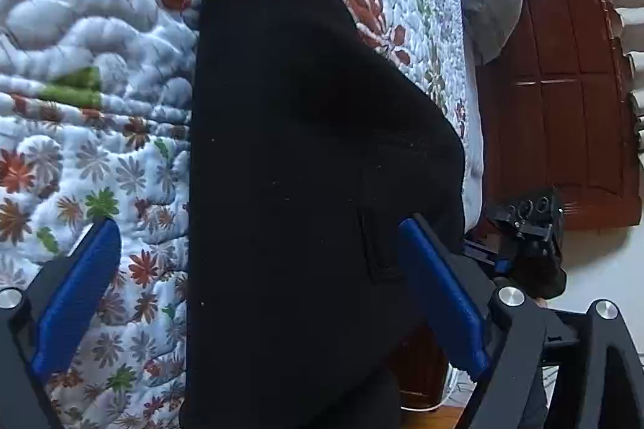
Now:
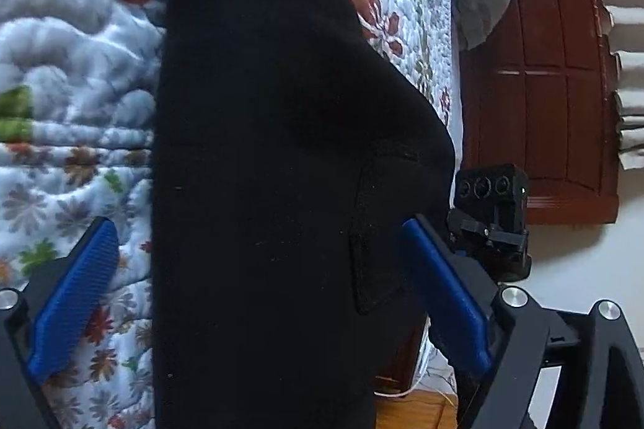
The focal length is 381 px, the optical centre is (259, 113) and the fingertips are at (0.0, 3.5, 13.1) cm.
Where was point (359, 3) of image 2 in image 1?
[363, 15]
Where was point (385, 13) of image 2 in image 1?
[391, 25]
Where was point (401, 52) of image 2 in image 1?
[409, 61]
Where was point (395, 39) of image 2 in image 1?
[401, 49]
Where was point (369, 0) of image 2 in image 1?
[373, 13]
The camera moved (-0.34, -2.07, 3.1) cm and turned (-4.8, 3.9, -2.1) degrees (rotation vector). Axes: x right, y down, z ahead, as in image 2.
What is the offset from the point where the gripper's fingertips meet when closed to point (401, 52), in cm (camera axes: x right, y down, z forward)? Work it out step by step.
In image 1: (409, 61)
Lens distortion: too large to triangulate
Depth by eye ~ 34.3 cm
Right of the camera ~ 13.6 cm
Down from the camera ~ -5.9 cm
Offset = (right, down, depth) - fingertips = (13.6, -5.9, 34.3) - (0.0, 3.5, 13.1) = (13.6, -9.4, 21.2) cm
If I closed now, would that point be between the fingertips? no
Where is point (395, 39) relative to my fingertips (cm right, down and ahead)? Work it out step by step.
In image 1: (401, 49)
Lens distortion: too large to triangulate
Depth by eye ~ 32.9 cm
Right of the camera ~ 12.5 cm
Down from the camera ~ -6.8 cm
Offset = (right, down, depth) - fingertips = (12.5, -6.8, 32.9) - (0.0, 3.5, 13.1) = (12.5, -10.3, 19.8) cm
If I closed now, would that point be between the fingertips? no
